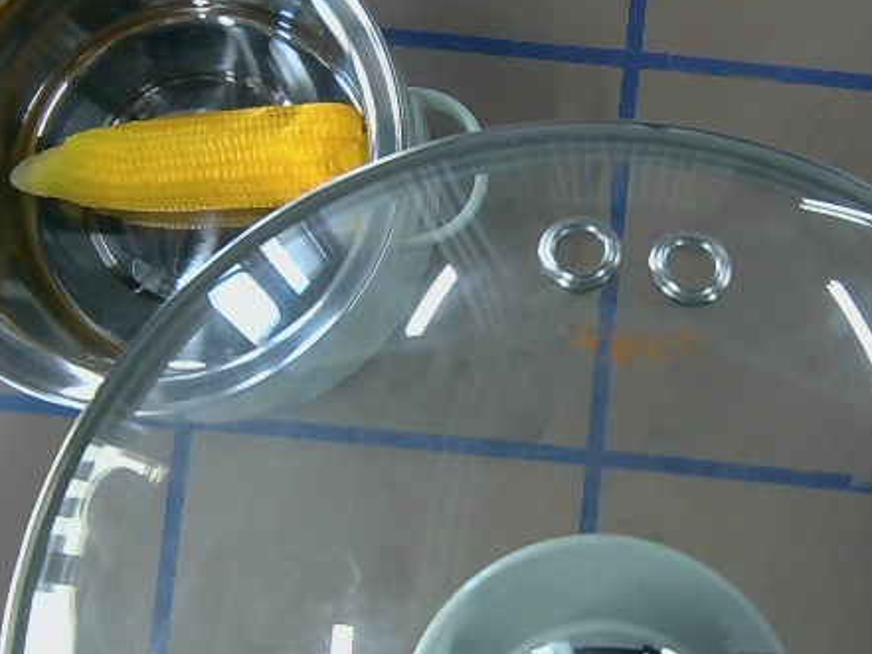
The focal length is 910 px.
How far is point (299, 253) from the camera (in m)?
0.225
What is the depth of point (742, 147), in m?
0.219
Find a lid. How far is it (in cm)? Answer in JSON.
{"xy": [226, 560], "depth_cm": 24.3}
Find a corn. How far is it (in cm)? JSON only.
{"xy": [173, 168], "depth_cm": 44.6}
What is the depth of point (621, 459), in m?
0.530
